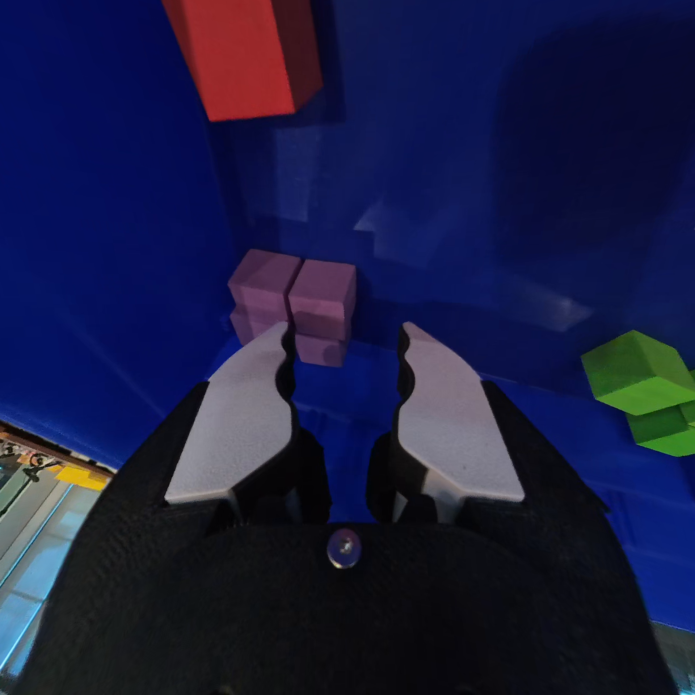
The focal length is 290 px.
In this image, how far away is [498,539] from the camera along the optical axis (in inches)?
2.12

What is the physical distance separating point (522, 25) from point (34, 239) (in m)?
0.126

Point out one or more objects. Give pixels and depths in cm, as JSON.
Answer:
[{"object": "red cube", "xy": [240, 56], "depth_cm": 6.7}, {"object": "blue bin", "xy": [113, 225], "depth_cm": 8.3}]

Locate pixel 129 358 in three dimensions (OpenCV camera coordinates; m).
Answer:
(-0.079, 0.004, 0.105)

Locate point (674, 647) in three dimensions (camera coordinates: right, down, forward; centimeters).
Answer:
(334.3, 306.9, 298.0)

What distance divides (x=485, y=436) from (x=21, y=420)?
0.123 m

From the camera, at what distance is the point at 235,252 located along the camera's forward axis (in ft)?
0.473

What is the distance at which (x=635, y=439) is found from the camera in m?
0.158

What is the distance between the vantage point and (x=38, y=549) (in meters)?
4.275

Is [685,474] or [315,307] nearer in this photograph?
[315,307]

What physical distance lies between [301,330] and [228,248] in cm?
5.2

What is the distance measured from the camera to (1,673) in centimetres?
357.7

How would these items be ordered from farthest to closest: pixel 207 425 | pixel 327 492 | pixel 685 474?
pixel 685 474 → pixel 327 492 → pixel 207 425

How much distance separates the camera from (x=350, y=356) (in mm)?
176

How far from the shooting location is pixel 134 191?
0.085m

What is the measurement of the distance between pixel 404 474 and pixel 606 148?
0.108 m

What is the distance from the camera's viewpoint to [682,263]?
0.104 metres

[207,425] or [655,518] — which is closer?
[207,425]
